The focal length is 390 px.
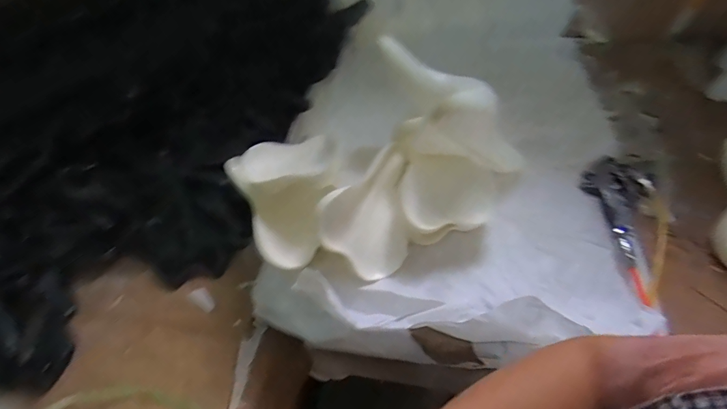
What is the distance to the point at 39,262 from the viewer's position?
2.408 feet

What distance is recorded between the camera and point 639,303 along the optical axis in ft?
1.943

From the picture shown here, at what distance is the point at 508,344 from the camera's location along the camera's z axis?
597 millimetres

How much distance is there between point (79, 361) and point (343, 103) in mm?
734

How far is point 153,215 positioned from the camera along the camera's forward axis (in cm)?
76.5

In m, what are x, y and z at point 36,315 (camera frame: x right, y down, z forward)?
(-0.596, 0.202, 0.710)

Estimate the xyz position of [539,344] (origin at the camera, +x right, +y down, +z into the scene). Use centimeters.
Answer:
(26.5, 21.0, 58.6)

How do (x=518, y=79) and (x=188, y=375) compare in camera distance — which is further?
(x=518, y=79)

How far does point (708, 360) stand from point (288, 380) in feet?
2.240

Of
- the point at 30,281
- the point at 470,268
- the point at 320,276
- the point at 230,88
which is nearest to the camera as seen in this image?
the point at 320,276

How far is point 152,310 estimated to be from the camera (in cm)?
73.9

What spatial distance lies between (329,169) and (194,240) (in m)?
0.335

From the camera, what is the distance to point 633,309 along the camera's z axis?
1.926 feet

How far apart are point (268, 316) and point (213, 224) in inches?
8.94

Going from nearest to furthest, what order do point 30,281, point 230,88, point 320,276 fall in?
1. point 320,276
2. point 30,281
3. point 230,88

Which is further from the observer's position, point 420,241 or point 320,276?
point 420,241

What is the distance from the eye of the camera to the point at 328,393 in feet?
3.846

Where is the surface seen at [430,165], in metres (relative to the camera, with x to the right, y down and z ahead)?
(0.114, -0.067, 0.661)

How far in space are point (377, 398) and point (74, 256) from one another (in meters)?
0.888

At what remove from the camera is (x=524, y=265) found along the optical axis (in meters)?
0.650

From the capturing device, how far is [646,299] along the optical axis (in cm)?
59.3

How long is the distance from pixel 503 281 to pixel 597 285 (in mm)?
146

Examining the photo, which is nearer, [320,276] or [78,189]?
[320,276]
